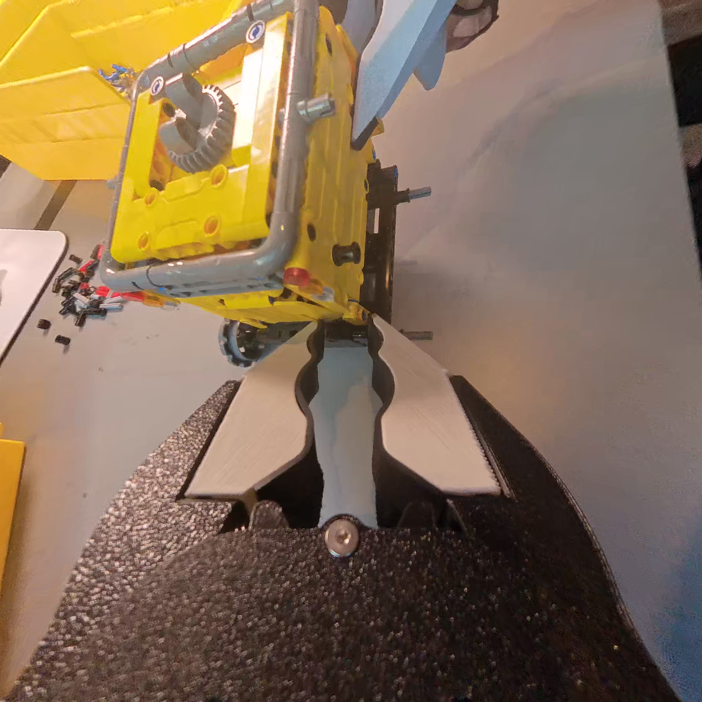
Input: Less than 0.13 metres between the lens and the spot at pixel 479,421? Return a boolean.
Output: true
Input: Compute the depth of the spot at pixel 11,676 in camera coordinates. Use metres.
Output: 0.183 metres.
Input: Tell me how far it is between the spot at pixel 11,676 and the spot at pixel 482,263. Use metres.
Output: 0.395 metres
